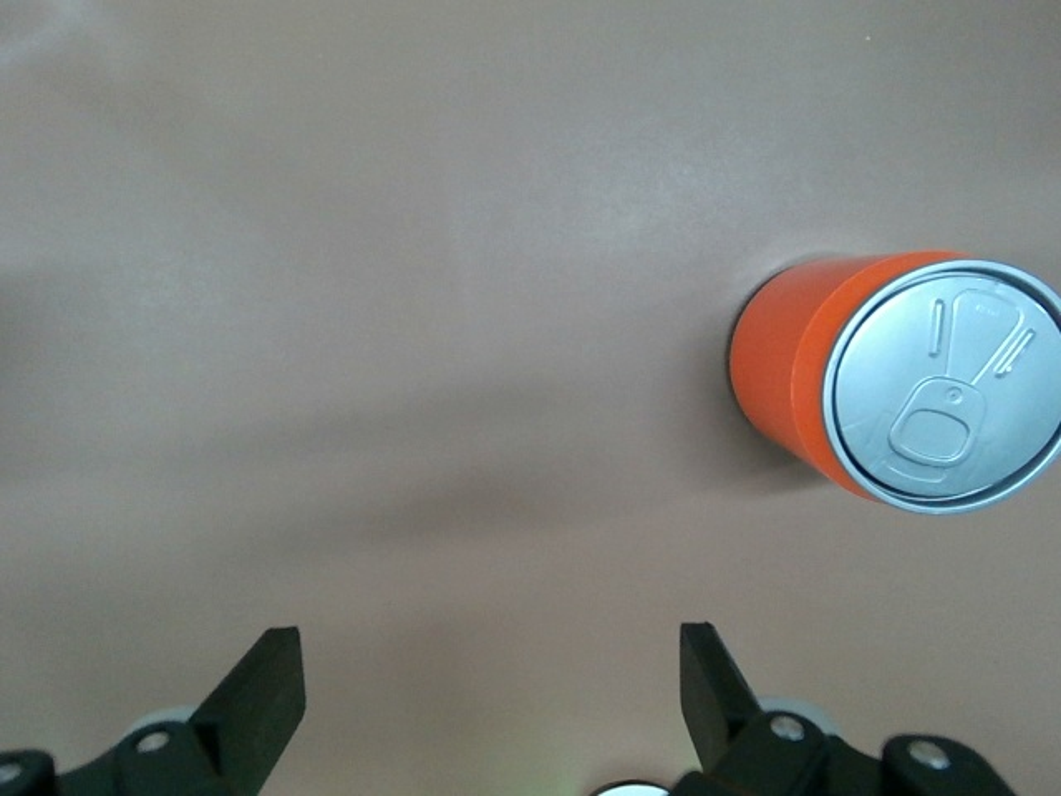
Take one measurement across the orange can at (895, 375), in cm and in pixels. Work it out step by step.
Real span ≈ 16.7 cm
Edges: (895, 254), (895, 504)
Apparent span = 504 − 254 = 250 px
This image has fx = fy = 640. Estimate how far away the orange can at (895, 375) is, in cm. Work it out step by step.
Depth = focal length × real span / apparent span = 640 × 16.7 / 250 = 42.8 cm
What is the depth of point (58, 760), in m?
0.736
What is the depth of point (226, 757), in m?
0.119
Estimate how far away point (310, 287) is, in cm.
61.4
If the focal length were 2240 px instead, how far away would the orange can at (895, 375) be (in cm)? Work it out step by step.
Depth = focal length × real span / apparent span = 2240 × 16.7 / 250 = 149.6 cm
